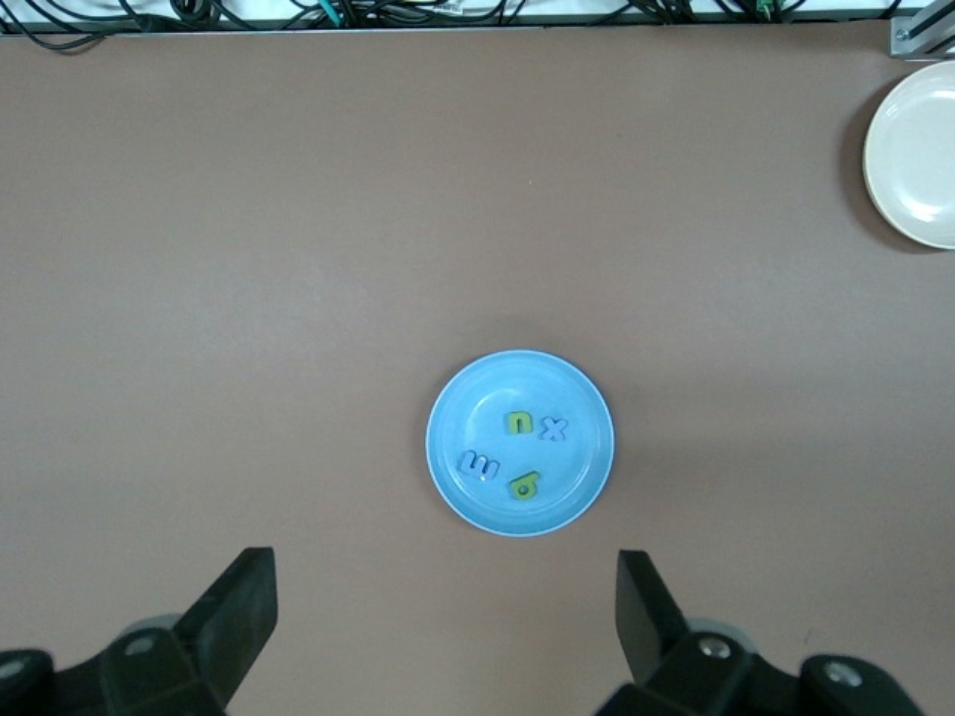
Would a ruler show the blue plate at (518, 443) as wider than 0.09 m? Yes.
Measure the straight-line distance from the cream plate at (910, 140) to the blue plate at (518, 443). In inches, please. About 21.4 in.
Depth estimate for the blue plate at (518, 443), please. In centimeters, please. About 63.4 cm.
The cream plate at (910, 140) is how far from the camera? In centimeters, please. About 62.9 cm.
